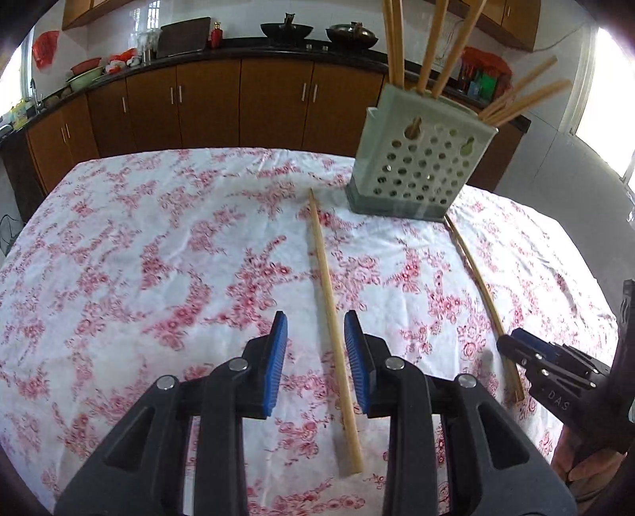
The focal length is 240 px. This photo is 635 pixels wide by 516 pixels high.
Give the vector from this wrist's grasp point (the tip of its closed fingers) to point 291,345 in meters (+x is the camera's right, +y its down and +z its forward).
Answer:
(-0.016, 0.024, 0.026)

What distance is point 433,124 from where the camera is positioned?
177 mm

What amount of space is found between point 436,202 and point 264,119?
1241mm

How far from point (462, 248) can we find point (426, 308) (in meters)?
0.116

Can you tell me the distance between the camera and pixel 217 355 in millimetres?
143

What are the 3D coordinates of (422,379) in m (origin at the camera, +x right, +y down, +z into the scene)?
(0.035, 0.039, 0.068)

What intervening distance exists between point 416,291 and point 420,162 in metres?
0.127

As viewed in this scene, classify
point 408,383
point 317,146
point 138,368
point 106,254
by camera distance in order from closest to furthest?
point 408,383, point 138,368, point 106,254, point 317,146

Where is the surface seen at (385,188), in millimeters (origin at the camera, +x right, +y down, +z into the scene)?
(73, -74, 241)

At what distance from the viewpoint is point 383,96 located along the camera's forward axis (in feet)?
0.559

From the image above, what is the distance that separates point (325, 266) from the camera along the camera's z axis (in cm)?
20.0

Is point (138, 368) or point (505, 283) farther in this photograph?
point (505, 283)

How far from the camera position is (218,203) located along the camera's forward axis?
24.0cm

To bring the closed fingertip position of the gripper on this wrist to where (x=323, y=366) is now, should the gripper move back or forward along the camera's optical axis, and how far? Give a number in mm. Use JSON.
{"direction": "forward", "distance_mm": 20}

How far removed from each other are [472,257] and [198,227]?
0.999 feet

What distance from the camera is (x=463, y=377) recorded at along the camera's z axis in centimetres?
6.6

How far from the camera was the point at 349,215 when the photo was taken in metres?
0.257

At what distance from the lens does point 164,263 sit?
7.12 inches

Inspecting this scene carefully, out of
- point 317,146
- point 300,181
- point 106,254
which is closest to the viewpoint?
point 106,254

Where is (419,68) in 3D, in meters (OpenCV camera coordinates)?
(0.789, -1.459, 1.308)

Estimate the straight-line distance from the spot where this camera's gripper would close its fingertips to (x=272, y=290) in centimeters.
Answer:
6.3

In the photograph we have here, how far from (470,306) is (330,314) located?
143 millimetres

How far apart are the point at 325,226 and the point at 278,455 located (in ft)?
0.657

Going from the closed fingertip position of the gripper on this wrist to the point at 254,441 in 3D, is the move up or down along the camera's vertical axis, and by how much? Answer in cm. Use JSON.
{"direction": "down", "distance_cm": 7.3}

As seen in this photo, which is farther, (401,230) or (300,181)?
(300,181)

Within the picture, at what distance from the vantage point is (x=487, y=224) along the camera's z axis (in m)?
0.309
